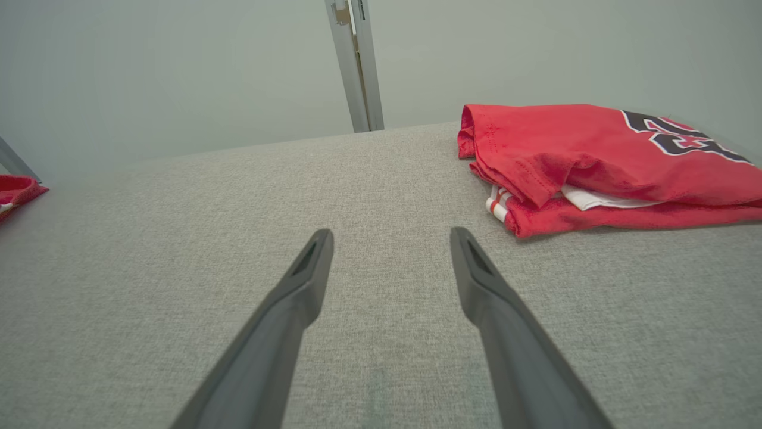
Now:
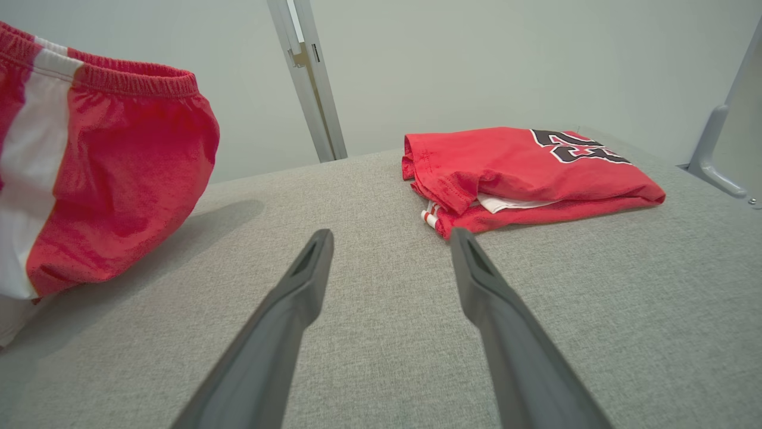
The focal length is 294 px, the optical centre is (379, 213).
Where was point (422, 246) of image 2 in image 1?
[487, 243]
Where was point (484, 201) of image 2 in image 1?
[570, 194]
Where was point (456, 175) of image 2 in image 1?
[540, 157]
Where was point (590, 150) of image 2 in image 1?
[701, 142]
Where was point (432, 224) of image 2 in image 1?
[500, 216]
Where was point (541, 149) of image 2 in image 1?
[637, 136]
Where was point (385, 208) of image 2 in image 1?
[438, 191]
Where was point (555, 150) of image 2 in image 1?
[655, 138]
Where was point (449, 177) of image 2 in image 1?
[530, 160]
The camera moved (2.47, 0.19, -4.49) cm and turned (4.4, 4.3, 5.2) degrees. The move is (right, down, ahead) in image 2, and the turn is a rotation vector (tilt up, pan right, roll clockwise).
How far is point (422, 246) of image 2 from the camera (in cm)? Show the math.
In image 1: (487, 243)
Lens distortion: small
With the camera's turn undone = (487, 243) rotated by (-4.4, -4.3, -5.2) degrees = (467, 256)
Disparity in x = 467 - 422 = 45 px
Pixels from centre = 467 - 379 = 88 px
Depth = (focal length * move right - pixels from centre * move ahead) / disparity = (294 * 2.47 - 88 * (-4.49)) / 45 = (726.18 - (-395.12)) / 45 = 1121.3 / 45 = 24.9 cm
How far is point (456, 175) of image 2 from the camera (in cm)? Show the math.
In image 1: (540, 157)
Lens distortion: small
With the camera's turn undone = (540, 157) rotated by (-4.4, -4.3, -5.2) degrees = (506, 169)
Disparity in x = 506 - 456 = 50 px
Pixels from centre = 506 - 379 = 127 px
Depth = (focal length * move right - pixels from centre * move ahead) / disparity = (294 * 2.47 - 127 * (-4.49)) / 50 = (726.18 - (-570.23)) / 50 = 1296.41 / 50 = 25.9 cm
